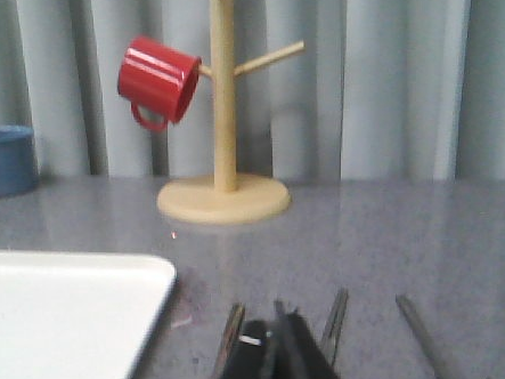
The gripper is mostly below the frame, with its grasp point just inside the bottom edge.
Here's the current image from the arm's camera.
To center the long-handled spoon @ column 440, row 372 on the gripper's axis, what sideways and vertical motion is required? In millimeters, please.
right 98 millimeters and down 138 millimeters

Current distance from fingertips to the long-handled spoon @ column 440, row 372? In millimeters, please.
248 millimeters

